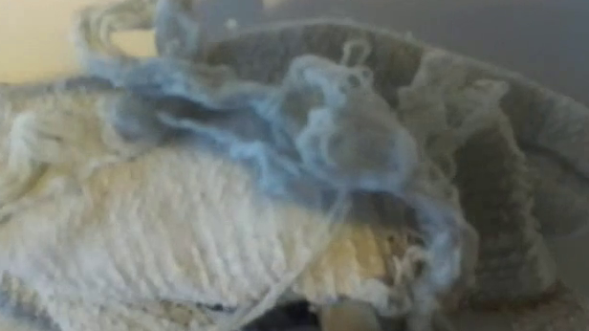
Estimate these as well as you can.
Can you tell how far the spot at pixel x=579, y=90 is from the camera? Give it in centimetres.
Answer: approximately 17.9 cm
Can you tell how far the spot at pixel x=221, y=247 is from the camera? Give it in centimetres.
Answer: approximately 13.4 cm
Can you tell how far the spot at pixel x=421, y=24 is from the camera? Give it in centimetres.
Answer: approximately 17.4 cm
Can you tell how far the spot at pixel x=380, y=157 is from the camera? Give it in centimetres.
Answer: approximately 12.2 cm
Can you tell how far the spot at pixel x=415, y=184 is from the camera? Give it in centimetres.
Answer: approximately 12.2 cm
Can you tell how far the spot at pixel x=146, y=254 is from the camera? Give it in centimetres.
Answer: approximately 13.6 cm
